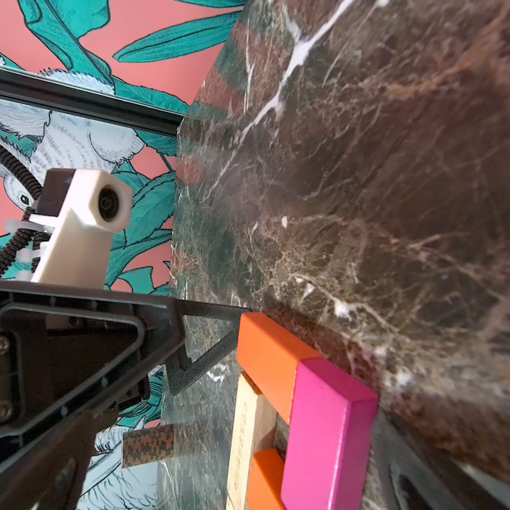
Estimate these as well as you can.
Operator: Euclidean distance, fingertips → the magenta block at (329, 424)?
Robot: approx 3.4 cm
